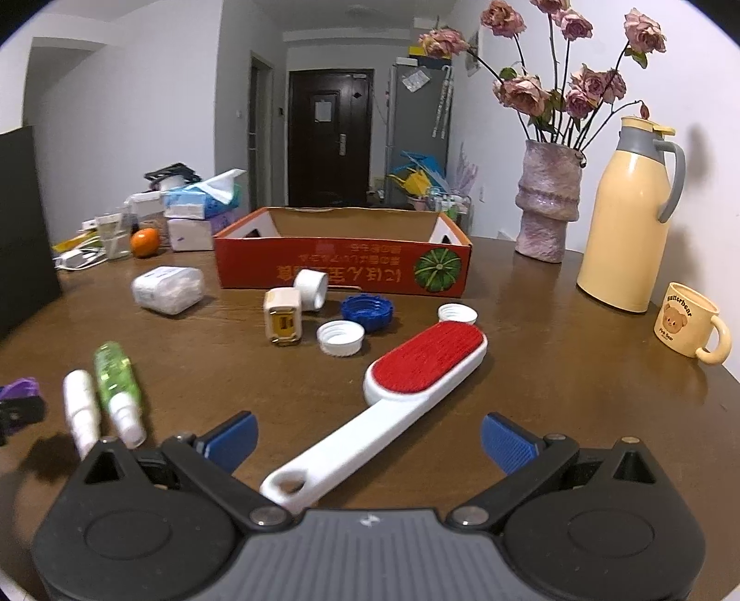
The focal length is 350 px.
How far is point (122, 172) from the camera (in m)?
2.312
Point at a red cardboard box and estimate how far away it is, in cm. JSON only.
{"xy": [389, 251], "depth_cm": 40.2}
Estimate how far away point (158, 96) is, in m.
2.011
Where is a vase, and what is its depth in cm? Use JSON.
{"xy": [548, 197], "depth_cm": 55.2}
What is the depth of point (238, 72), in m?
2.391
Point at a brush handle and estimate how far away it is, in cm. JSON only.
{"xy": [329, 462], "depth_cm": 18.0}
